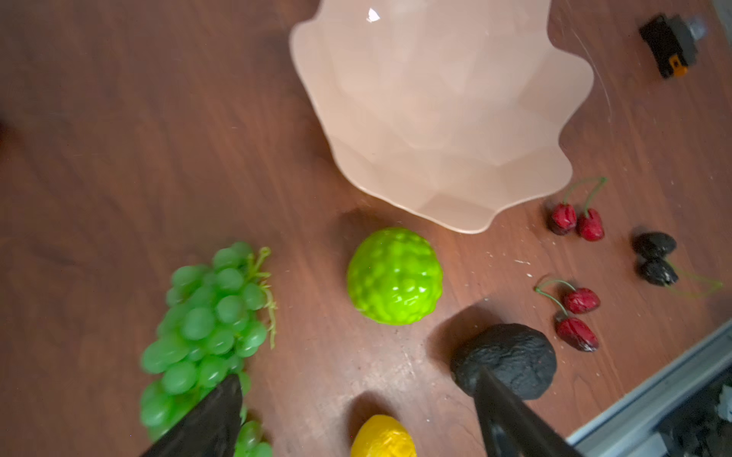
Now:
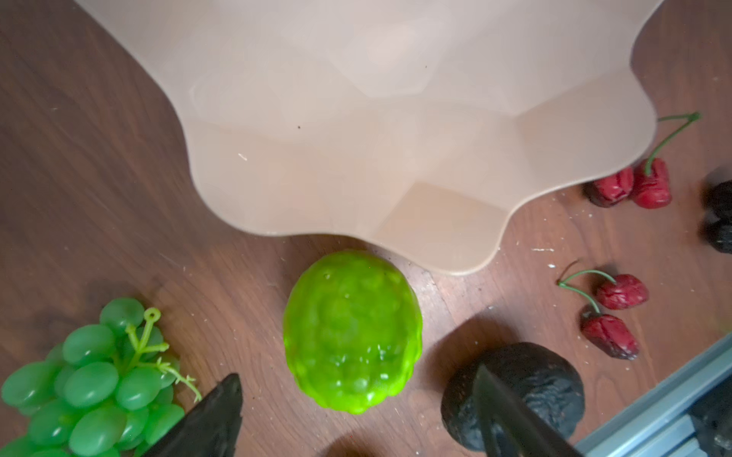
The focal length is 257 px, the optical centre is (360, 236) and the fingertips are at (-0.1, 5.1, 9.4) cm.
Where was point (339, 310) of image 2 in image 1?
[398, 248]
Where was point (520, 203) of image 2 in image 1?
[501, 208]
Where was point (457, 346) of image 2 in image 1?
[461, 326]
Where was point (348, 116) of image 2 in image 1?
[399, 154]
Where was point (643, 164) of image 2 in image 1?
[583, 210]
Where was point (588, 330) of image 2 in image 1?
[560, 329]
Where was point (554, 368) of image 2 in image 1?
[533, 331]
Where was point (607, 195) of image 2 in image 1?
[560, 225]
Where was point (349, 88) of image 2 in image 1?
[401, 140]
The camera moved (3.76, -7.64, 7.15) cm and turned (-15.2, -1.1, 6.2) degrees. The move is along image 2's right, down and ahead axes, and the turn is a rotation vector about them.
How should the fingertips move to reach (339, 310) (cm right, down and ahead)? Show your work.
In image 1: (398, 248)
Lens distortion: small
Corrected for the turn = (398, 248) rotated by (15.2, 1.1, -6.2) degrees = (401, 174)
Parallax in y = 174 - 310 = -136 px
Pixels from centre = 174 - 236 = -62 px
Depth = (focal length * move down - pixels from centre * move ahead) / parallax = (257 * (-7.64) - (-62) * 7.15) / (-136) = (-1963.48 - (-443.3)) / (-136) = -1520.18 / (-136) = 11.2 cm
Right of the camera ≈ -0.9 cm
Down from the camera ≈ 3.0 cm
Offset = (right, down, depth) - fingertips = (-0.9, 3.0, 11.2) - (-0.1, 5.1, 9.4) = (-0.8, -2.1, 1.8) cm
Would the fingertips close on that exact spot? no
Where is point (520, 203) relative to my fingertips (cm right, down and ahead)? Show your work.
In image 1: (501, 208)
Lens distortion: small
Corrected for the turn = (501, 208) rotated by (15.2, 1.1, -6.2) degrees = (511, 117)
Parallax in y = 117 - 203 = -86 px
Pixels from centre = 117 - 236 = -119 px
Depth = (focal length * move down - pixels from centre * move ahead) / parallax = (257 * (-7.64) - (-119) * 7.15) / (-86) = (-1963.48 - (-850.85)) / (-86) = -1112.63 / (-86) = 12.9 cm
Right of the camera ≈ 8.1 cm
Down from the camera ≈ -1.5 cm
Offset = (right, down, depth) - fingertips = (8.1, -1.5, 12.9) - (-0.1, 5.1, 9.4) = (8.2, -6.6, 3.5) cm
Would the fingertips close on that exact spot? no
